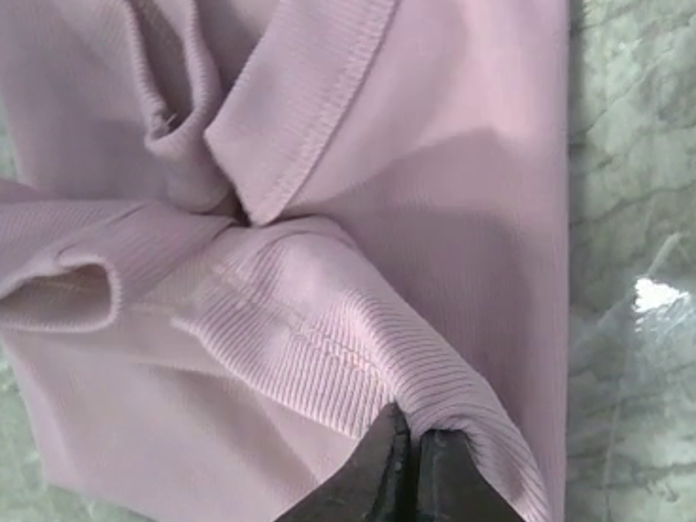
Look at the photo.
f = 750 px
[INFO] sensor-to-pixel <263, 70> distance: 196 millimetres.
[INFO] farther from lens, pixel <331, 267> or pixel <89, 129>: Pixel <89, 129>.
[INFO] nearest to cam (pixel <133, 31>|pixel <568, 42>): Pixel <568, 42>.
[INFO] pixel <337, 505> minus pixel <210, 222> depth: -117 millimetres.
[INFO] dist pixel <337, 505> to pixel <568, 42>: 119 millimetres.
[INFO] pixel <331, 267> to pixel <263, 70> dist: 55 millimetres.
